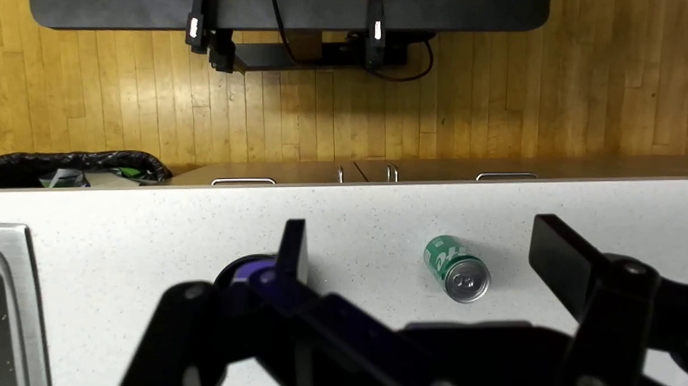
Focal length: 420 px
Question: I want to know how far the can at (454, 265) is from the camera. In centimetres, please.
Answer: About 49.5 cm.

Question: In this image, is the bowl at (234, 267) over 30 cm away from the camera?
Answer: Yep.

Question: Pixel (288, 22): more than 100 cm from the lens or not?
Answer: Nope.

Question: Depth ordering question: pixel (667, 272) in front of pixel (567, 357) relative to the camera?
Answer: Nope.

